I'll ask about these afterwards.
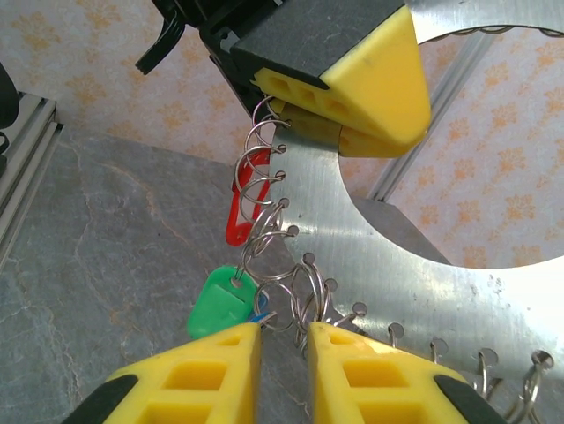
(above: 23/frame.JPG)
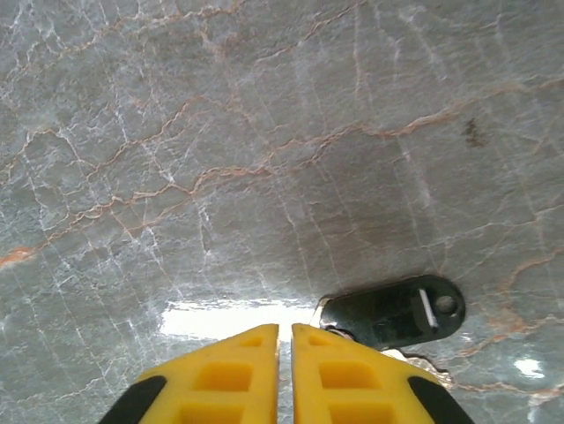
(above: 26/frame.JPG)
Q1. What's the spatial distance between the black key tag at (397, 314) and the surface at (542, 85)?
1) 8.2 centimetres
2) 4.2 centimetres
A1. 1

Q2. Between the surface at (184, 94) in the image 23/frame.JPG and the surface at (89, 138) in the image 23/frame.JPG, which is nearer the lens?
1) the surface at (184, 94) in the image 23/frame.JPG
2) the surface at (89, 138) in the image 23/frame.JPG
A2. 2

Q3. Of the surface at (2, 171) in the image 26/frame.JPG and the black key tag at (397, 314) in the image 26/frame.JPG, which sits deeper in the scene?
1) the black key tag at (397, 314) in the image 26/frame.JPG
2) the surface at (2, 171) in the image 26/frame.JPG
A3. 2

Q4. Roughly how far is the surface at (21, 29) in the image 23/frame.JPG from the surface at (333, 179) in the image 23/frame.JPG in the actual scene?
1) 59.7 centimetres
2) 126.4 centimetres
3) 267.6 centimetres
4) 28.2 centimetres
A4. 1

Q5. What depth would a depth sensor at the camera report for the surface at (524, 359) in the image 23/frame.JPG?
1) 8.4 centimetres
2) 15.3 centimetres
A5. 1

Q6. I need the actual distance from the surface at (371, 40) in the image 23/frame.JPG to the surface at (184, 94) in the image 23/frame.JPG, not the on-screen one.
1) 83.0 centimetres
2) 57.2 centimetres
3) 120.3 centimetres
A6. 2

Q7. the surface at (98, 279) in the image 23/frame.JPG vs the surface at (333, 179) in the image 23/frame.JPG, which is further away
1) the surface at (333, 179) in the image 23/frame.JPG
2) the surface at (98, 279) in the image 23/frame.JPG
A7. 2

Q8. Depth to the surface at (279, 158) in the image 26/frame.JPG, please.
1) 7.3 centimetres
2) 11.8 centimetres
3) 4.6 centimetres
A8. 2

